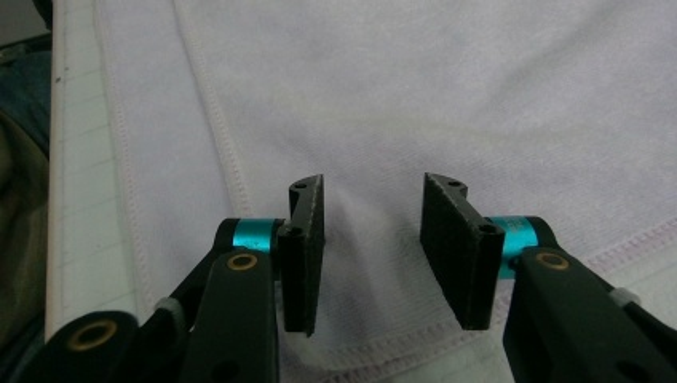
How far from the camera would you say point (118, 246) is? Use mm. about 114 mm
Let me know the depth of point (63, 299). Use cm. about 11 cm
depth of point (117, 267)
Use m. about 0.11 m
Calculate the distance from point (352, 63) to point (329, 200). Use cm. about 7 cm
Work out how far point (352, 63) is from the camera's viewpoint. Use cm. about 15 cm
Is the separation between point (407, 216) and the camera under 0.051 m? nope
